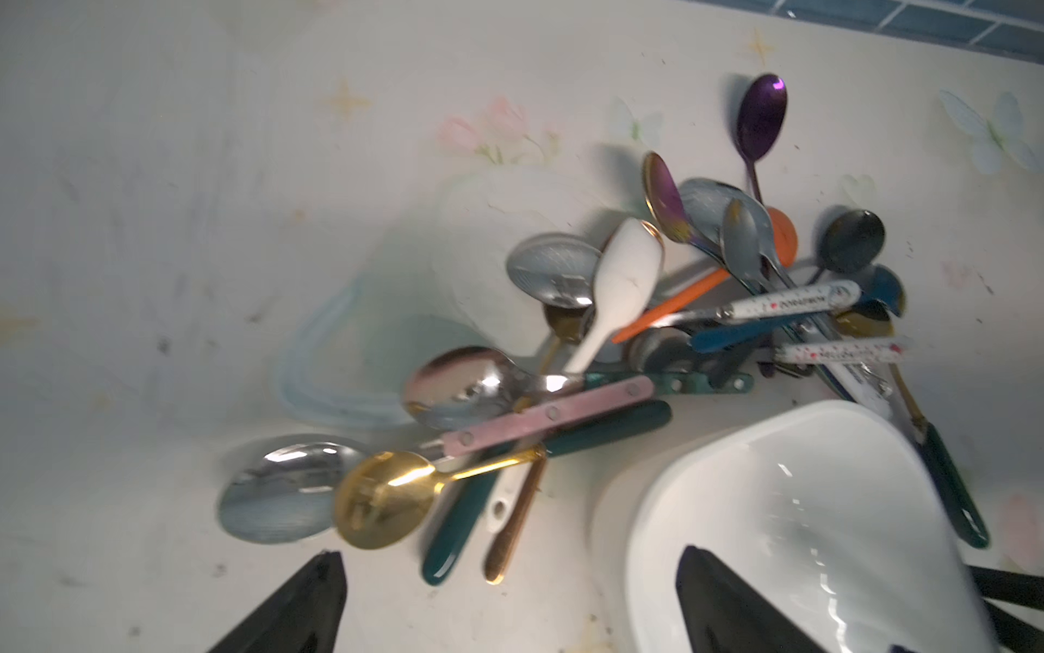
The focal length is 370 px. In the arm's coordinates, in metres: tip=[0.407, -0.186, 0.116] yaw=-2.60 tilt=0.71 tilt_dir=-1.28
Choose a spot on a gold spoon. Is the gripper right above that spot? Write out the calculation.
Gold spoon: at (384, 497)
Where the gripper would land: (474, 488)
Offset right in the picture ≈ -0.043 m
Offset up in the picture ≈ 0.001 m
Picture right, in the arm's axes = (cos(yaw), sin(yaw)) = (cos(-2.60), sin(-2.60)) = (-0.857, -0.516)
Picture up, in the arm's axes = (-sin(yaw), cos(yaw)) = (0.516, -0.857)
Move = offset right × picture right + offset up × picture up = -0.043 × (-0.857, -0.516) + 0.001 × (0.516, -0.857) = (0.037, 0.021) m
Target = tip + move = (0.407, -0.186) + (0.037, 0.021) = (0.444, -0.165) m
Length of the move = √(0.037² + 0.021²) = 0.043 m
Lined up (within 0.02 m)? 0.043 ≥ 0.02, so no
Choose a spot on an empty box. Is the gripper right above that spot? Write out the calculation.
Empty box: at (791, 509)
Where the gripper would land: (474, 488)
Offset right in the picture ≈ 0.199 m
Offset up in the picture ≈ -0.018 m
Picture right, in the arm's axes = (cos(yaw), sin(yaw)) = (cos(-2.60), sin(-2.60)) = (-0.857, -0.516)
Picture up, in the arm's axes = (-sin(yaw), cos(yaw)) = (0.516, -0.857)
Move = offset right × picture right + offset up × picture up = 0.199 × (-0.857, -0.516) + (-0.018) × (0.516, -0.857) = (-0.180, -0.087) m
Target = tip + move = (0.407, -0.186) + (-0.180, -0.087) = (0.227, -0.273) m
Length of the move = √((-0.180)² + (-0.087)²) = 0.200 m
Lined up (within 0.02 m)? 0.200 ≥ 0.02, so no
